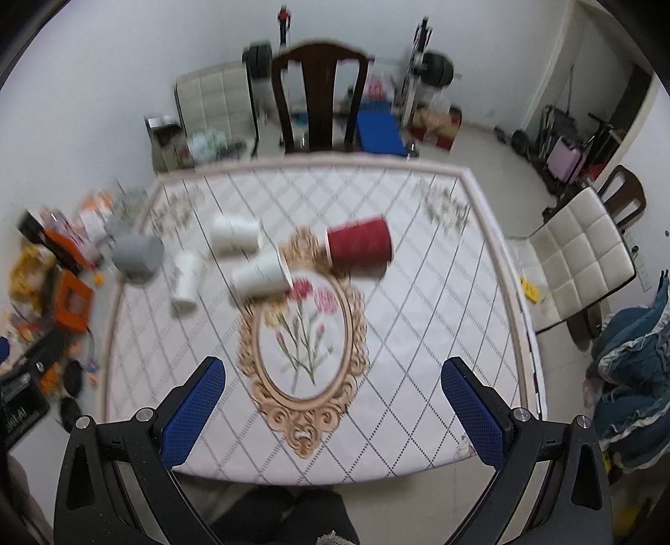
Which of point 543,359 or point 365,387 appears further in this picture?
point 543,359

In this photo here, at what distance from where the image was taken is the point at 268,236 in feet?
1.641

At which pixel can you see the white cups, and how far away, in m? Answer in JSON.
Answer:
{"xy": [186, 278], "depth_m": 0.396}

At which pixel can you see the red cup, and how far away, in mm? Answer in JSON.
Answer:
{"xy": [359, 247], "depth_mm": 420}

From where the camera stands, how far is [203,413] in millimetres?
87

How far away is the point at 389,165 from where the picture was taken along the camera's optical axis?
60.8cm

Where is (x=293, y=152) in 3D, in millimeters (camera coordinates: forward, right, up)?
(1168, -197, 664)

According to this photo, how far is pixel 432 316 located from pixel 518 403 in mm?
258

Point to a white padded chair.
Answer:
[577, 255]

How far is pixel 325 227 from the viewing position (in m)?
0.512

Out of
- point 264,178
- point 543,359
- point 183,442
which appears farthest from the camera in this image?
point 543,359

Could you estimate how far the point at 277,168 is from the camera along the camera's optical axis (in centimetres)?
59.1

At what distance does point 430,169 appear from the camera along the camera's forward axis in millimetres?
613

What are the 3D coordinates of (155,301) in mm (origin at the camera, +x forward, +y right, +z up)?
(432, -356, -33)

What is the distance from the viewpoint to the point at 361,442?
34.4cm

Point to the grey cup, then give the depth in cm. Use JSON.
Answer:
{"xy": [136, 253], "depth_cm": 39.6}

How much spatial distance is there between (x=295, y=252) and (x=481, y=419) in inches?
17.51

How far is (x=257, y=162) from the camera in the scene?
0.601 meters

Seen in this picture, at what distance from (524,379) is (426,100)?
2104 mm

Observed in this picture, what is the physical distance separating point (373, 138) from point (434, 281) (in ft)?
4.440

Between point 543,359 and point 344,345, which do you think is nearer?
point 344,345
